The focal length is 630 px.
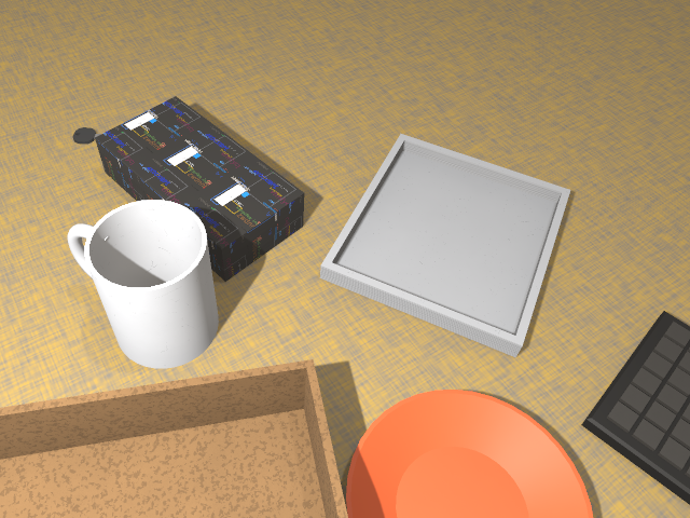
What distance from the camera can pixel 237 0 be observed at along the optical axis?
79.2 centimetres

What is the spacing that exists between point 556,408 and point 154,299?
0.299 metres

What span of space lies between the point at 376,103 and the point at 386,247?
20.6 centimetres

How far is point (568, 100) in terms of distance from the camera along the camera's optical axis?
0.706 metres

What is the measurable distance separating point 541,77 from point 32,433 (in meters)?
0.631

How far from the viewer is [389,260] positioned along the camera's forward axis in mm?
540

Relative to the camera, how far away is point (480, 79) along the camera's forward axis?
2.363 ft

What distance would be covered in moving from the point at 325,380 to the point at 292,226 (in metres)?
0.146

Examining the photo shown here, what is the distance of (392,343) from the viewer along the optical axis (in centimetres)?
49.2

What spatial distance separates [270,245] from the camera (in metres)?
0.535

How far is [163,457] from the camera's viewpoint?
41.8 centimetres

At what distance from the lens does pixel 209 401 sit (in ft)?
1.342

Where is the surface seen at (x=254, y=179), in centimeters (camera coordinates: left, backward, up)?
(7.7, -53.1, 6.8)

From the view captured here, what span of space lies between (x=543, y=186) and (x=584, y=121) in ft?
0.467

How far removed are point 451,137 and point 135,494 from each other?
1.471 feet

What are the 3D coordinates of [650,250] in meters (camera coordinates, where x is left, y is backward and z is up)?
(-0.272, -0.575, 0.007)

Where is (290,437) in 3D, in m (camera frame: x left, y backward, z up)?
(0.038, -0.435, -0.124)

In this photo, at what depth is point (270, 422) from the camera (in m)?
0.440
